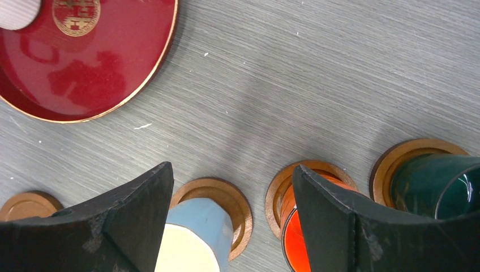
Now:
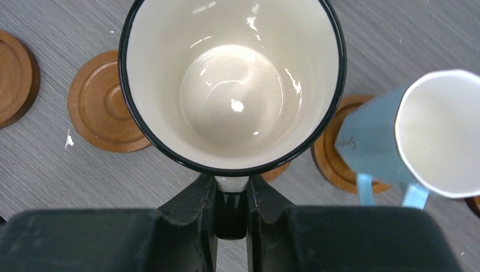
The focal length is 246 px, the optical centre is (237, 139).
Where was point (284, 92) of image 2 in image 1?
out of view
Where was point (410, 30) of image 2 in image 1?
[235, 99]
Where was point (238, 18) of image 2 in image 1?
out of view
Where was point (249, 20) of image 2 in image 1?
out of view
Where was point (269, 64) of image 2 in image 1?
out of view
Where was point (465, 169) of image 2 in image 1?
out of view
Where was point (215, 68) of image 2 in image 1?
out of view
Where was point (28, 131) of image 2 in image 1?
out of view
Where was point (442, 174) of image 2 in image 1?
out of view
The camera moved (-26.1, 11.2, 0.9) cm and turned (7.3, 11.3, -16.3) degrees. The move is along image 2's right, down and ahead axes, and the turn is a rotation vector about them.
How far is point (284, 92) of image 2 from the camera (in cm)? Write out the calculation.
Same point in image 1: out of view, so can't triangulate
Estimated depth ≈ 12.6 cm
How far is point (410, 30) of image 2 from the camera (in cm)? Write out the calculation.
Same point in image 1: (235, 99)
Lens distortion: small
Without the rotation = (235, 99) rotated by (-7.3, -11.3, 16.3) degrees = (194, 124)
Shift in x = 194 - 410 = -216 px
Pixels from centre = 194 - 237 = -43 px
Depth = (focal length · move right - pixels from centre · move ahead) / shift = (246 · (-26.1) - (-43) · 0.9) / (-216) = (-6420.6 - (-38.7)) / (-216) = -6381.9 / (-216) = 29.5 cm
